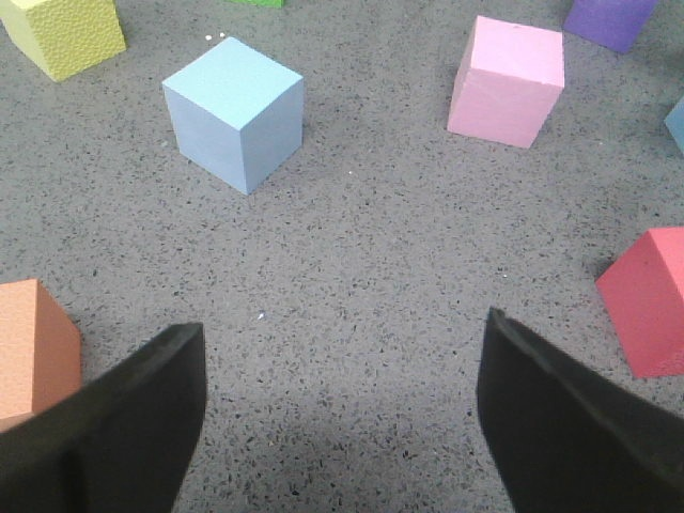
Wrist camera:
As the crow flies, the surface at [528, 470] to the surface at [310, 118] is 32.8cm.
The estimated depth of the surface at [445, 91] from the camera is 42.0cm.
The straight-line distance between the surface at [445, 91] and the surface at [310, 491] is 30.6cm.
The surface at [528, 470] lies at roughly 9.3cm from the camera.
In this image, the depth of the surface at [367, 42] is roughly 44.7cm.
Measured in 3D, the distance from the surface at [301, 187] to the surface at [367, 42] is 16.8cm.
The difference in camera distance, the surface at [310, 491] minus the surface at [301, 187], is -10.2cm.
